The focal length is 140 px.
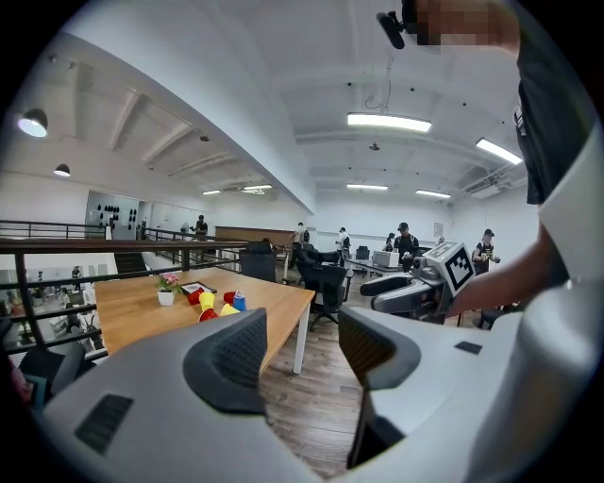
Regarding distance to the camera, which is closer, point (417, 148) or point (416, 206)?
point (417, 148)

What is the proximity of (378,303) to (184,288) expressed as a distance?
926 mm

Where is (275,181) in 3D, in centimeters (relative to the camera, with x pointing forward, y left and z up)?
(251.9, 49.0, 110.3)

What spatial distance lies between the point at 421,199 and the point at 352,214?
9.456 feet

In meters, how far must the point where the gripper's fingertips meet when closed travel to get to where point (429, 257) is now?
0.248

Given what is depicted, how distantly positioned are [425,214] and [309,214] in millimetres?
4522

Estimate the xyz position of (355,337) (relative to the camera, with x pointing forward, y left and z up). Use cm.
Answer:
(6.9, -3.1, -5.5)

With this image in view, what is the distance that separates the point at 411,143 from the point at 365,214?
9.236 feet

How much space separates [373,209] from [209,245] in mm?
5135

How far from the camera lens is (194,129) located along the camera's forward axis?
2.226 meters

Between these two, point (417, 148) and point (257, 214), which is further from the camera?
point (257, 214)

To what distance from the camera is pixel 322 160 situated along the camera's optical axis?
12.208 ft

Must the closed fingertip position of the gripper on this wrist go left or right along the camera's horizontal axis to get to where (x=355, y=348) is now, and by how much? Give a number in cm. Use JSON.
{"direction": "right", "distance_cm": 2.3}

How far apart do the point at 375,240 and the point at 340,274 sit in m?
4.184

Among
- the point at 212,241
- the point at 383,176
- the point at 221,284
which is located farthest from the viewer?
the point at 383,176

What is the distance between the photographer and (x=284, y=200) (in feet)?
17.775

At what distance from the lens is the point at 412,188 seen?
13.981 ft

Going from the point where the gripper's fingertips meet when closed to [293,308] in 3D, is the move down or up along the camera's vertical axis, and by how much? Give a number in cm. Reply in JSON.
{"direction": "down", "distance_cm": 29.5}

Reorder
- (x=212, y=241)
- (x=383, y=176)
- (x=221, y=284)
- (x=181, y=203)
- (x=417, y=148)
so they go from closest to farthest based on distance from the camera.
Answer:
(x=221, y=284)
(x=212, y=241)
(x=417, y=148)
(x=383, y=176)
(x=181, y=203)

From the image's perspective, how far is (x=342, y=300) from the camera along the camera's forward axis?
1.553 m

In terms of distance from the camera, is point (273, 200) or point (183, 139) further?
point (273, 200)

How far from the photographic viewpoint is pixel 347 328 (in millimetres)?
79

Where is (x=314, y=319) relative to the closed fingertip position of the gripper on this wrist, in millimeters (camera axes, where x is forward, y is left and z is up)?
(1800, -185, -1091)

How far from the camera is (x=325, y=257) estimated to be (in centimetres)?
133.3

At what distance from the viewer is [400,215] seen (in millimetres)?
4601

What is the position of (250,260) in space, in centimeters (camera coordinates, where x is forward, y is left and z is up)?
(175.6, 65.0, -25.9)

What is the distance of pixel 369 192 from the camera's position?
483.0 centimetres
